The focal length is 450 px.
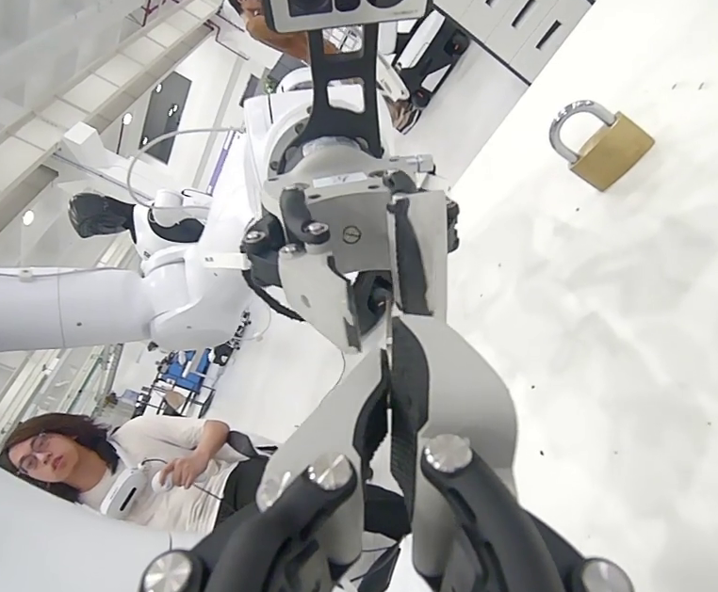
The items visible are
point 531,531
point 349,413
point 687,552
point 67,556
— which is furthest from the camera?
point 67,556

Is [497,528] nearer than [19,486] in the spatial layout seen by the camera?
Yes

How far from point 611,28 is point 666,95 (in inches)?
5.53

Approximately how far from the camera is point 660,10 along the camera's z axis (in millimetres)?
345

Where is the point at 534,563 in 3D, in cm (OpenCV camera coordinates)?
(2.7, 4.0, 6.3)

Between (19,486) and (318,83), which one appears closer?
(318,83)

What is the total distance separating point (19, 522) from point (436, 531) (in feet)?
1.295

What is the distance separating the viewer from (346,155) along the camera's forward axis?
0.728 ft

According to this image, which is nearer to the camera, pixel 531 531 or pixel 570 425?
pixel 531 531

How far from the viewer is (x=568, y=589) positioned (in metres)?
0.063

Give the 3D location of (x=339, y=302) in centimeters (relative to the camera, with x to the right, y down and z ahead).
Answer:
(-0.6, 0.2, 17.7)

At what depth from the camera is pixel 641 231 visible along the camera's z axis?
27.0 cm

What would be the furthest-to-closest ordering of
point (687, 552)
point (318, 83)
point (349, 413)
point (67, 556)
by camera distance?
point (67, 556) → point (318, 83) → point (687, 552) → point (349, 413)

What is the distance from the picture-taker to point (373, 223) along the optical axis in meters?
0.193

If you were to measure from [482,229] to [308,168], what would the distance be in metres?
0.290

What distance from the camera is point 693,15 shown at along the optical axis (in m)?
0.308

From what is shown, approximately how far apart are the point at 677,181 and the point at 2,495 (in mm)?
528

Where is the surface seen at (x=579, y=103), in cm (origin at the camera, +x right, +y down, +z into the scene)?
(14.7, -12.8, 30.8)

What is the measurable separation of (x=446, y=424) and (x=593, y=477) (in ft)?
0.593

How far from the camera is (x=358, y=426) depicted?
4.00 inches

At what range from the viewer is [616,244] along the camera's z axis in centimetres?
28.4

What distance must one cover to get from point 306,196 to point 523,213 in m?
0.272

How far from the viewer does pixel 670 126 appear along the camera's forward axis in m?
0.286
